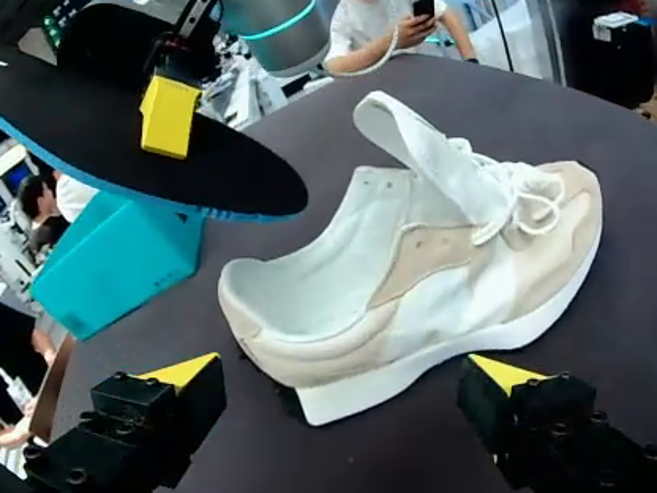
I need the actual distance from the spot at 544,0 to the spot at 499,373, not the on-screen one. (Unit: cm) 196.3 cm.
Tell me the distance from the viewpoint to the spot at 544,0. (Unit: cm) 110.1 cm.
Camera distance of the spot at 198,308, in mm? 386 mm.
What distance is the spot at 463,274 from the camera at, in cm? 17.4 cm.
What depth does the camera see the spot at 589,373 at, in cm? 15.3 cm.
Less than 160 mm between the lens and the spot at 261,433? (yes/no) No.
